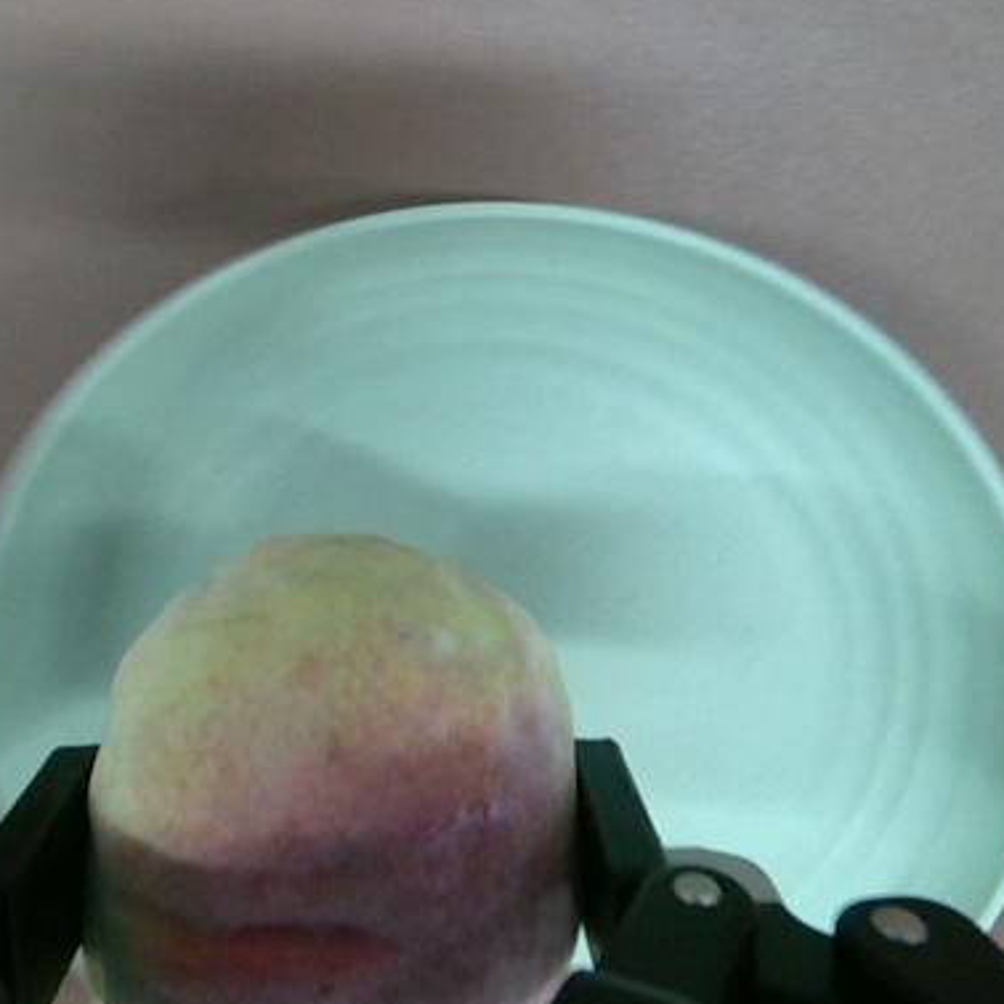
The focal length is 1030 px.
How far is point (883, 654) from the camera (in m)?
0.219
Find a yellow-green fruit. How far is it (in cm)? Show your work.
Pixel: (335, 771)
Endpoints: (91, 788), (572, 788)
Size in pixels = 572 - 91 = 481 px
Physical size ~ 6.3 cm
Depth = focal length * physical size / size in pixels = 1030 * 6.3 / 481 = 13.5 cm
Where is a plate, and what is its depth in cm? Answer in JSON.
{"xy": [731, 452], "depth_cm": 21.2}
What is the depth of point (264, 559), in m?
0.151
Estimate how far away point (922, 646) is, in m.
0.215
